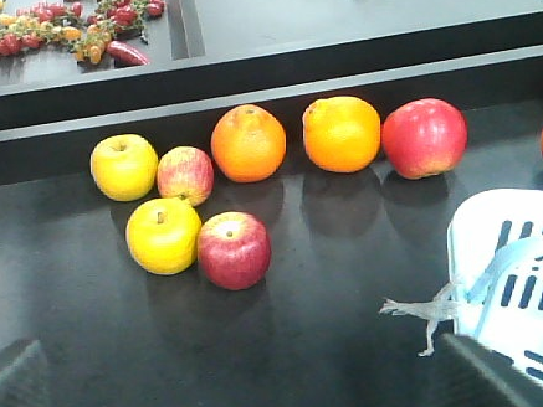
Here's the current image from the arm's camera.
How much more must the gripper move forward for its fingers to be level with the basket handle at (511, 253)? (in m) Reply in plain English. The fingertips would draw even with the basket handle at (511, 253) after a forward move of 0.234 metres.
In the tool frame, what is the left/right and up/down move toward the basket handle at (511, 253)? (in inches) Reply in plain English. The alignment correction needed for the basket handle at (511, 253) in the end effector's frame is 6.5 inches to the right and 3.2 inches down.
